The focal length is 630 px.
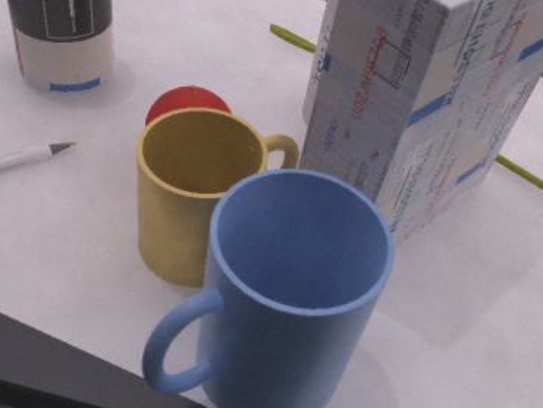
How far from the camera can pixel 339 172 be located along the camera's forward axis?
0.364m

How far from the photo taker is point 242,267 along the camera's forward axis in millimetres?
363

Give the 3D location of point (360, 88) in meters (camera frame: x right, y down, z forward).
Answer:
(0.046, -0.059, 0.322)

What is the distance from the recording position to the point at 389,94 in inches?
12.14

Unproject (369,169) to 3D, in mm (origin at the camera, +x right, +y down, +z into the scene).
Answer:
(54, -19, 344)

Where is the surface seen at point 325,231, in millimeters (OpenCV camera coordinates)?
(29, 15, 340)

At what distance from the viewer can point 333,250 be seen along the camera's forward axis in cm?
34.5

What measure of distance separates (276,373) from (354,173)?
0.120 metres

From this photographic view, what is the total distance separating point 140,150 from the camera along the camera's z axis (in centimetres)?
35.3

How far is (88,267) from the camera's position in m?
0.397

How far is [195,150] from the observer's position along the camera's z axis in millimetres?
407

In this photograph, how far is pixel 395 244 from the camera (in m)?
0.436

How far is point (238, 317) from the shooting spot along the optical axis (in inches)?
10.94
